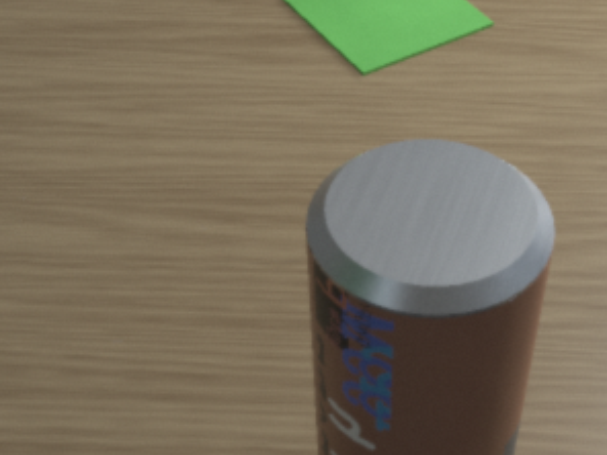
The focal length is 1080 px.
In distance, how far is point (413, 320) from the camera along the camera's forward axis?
0.698ft

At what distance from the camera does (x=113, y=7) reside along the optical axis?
1.735 feet

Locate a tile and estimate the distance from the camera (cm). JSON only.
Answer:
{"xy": [386, 13], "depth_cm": 51.6}

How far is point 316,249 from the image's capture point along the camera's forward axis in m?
0.22

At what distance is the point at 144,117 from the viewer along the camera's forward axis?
1.536ft

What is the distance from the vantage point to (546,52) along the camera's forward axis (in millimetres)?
494

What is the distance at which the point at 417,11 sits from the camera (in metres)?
0.52
